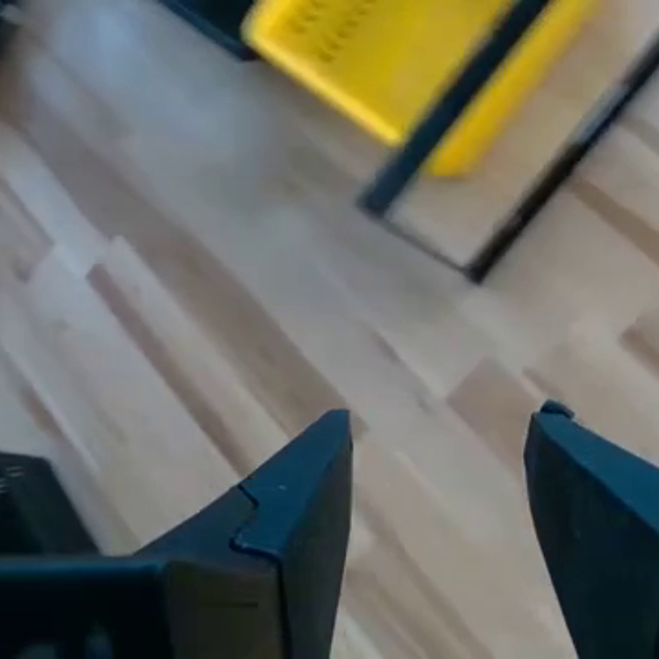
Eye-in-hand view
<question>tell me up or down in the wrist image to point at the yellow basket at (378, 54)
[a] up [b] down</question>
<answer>a</answer>
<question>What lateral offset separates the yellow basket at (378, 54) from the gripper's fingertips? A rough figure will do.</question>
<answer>17 mm left</answer>
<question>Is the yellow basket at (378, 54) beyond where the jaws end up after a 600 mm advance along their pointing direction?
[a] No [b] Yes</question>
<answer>a</answer>
